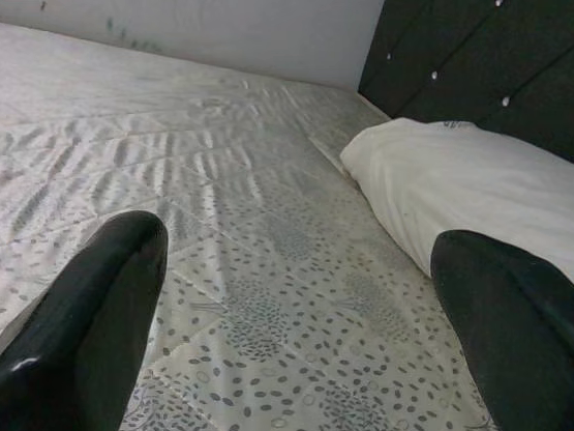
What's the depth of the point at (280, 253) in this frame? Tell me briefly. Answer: The point at (280, 253) sits about 50.7 cm away.
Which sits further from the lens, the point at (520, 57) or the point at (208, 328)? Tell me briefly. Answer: The point at (520, 57) is deeper.
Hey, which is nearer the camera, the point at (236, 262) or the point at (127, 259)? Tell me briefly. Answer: The point at (127, 259) is closest.
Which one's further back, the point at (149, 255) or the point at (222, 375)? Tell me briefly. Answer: The point at (222, 375) is the more distant one.
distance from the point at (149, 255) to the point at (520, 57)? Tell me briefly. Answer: My estimate is 94.1 cm.
